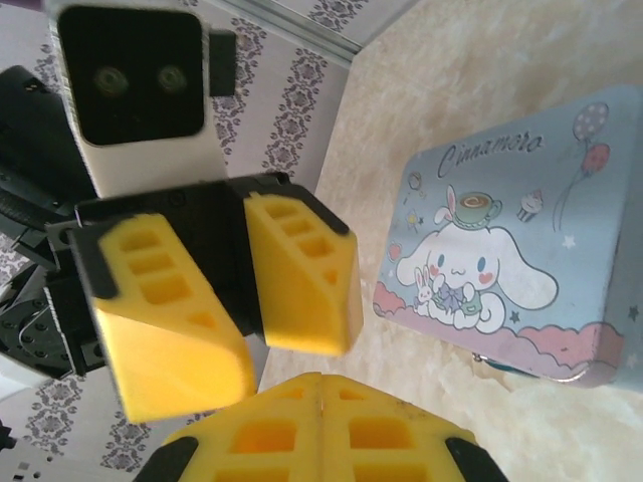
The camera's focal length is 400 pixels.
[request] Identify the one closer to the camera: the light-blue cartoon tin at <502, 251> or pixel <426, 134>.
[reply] The closer one is the light-blue cartoon tin at <502, 251>.
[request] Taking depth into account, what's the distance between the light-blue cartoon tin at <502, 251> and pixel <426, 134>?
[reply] 27.8 cm
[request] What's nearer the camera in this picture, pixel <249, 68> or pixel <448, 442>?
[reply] Pixel <448, 442> is in front.
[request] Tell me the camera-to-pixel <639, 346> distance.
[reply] Approximately 16.1 cm.
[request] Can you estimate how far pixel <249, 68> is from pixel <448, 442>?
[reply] About 81.0 cm.
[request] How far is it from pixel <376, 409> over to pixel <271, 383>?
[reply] Just about 67.2 cm.
